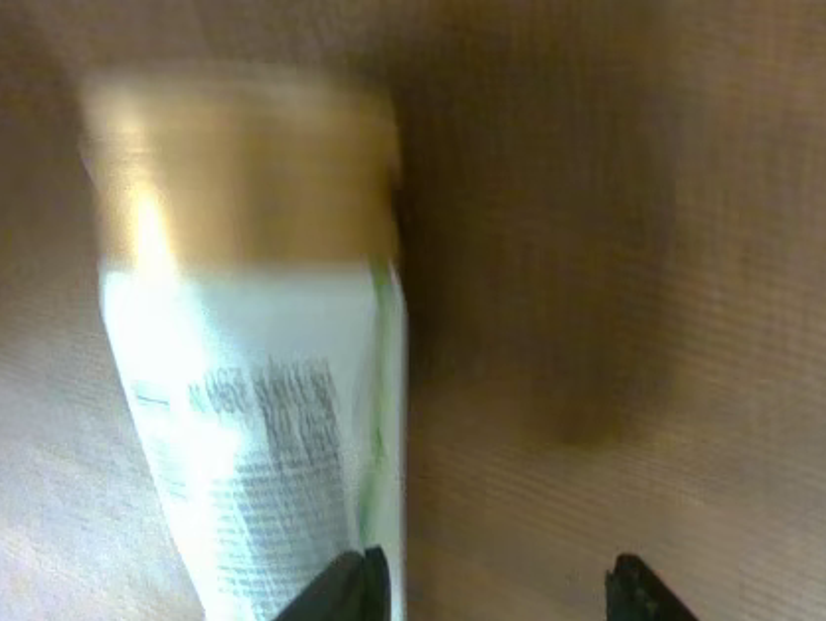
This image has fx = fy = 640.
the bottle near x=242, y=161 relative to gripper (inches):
left by 1.4, up by 2.3, forward by 1.0
